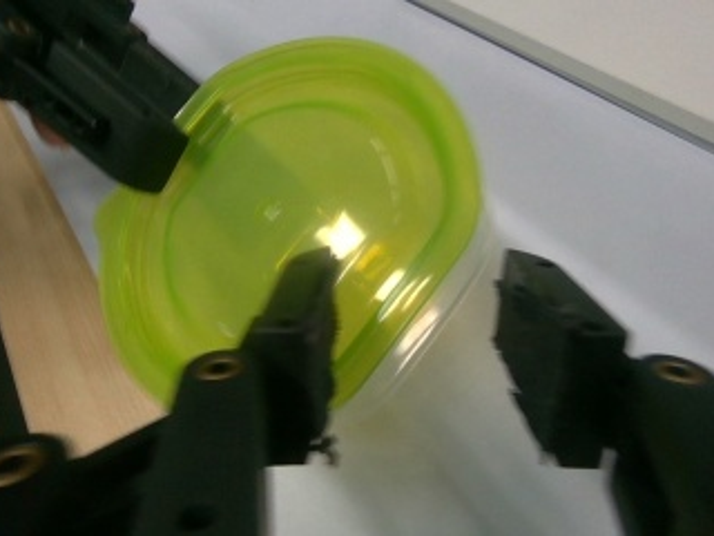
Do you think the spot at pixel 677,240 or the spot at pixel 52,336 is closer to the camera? The spot at pixel 677,240 sits closer.
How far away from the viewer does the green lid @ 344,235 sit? Looks like 12.8cm.
